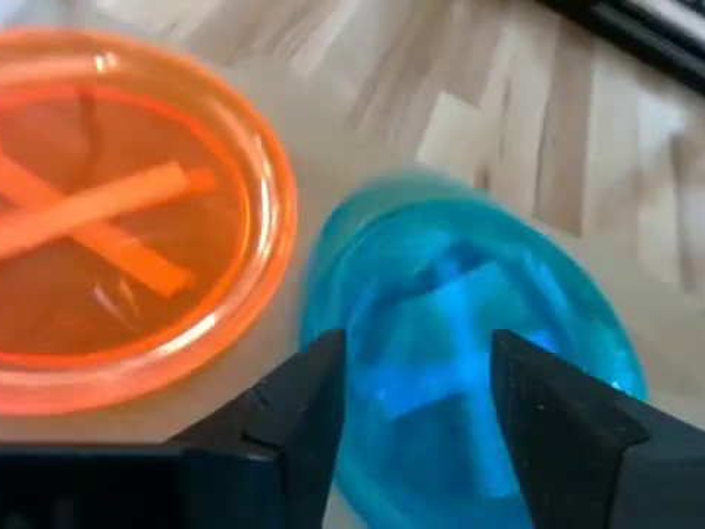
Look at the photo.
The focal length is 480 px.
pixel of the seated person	not in the image
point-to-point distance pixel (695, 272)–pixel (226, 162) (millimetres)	358
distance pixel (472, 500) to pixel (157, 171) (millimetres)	183
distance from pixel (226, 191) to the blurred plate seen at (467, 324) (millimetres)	122
